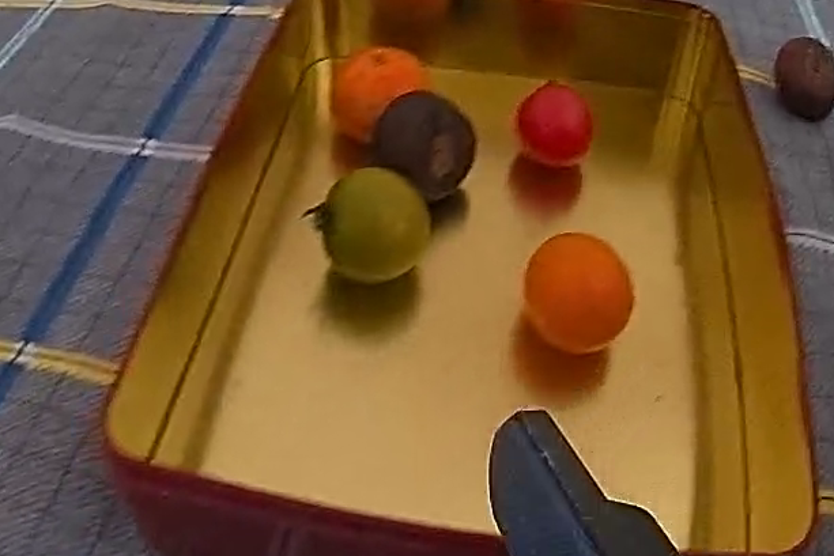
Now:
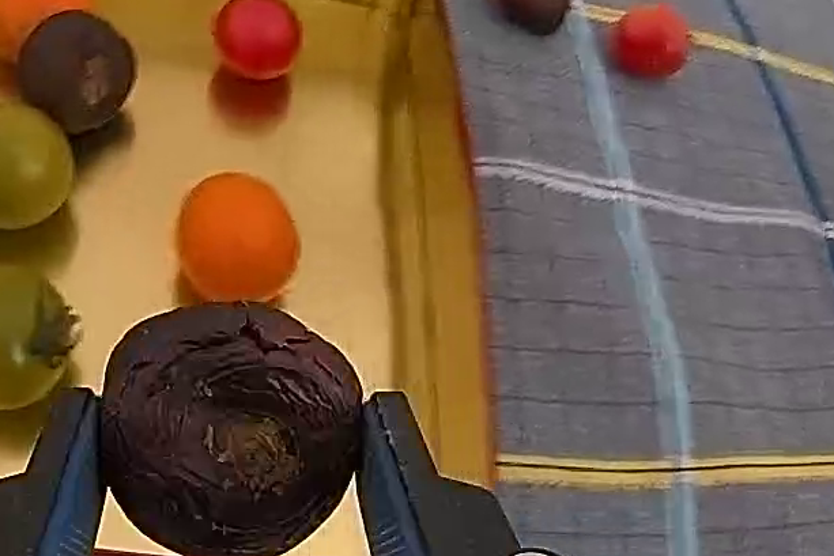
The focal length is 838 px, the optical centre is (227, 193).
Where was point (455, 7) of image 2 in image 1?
[748, 93]
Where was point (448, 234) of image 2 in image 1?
[758, 286]
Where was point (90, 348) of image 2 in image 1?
[444, 389]
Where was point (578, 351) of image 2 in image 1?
out of view
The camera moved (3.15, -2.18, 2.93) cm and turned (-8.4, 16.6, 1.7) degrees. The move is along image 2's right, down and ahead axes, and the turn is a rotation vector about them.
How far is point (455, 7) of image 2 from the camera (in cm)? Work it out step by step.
In image 1: (748, 93)
Lens distortion: too large to triangulate
Depth ≈ 33.7 cm
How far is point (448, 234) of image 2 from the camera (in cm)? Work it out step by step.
In image 1: (758, 286)
Lens distortion: too large to triangulate
Depth ≈ 22.5 cm
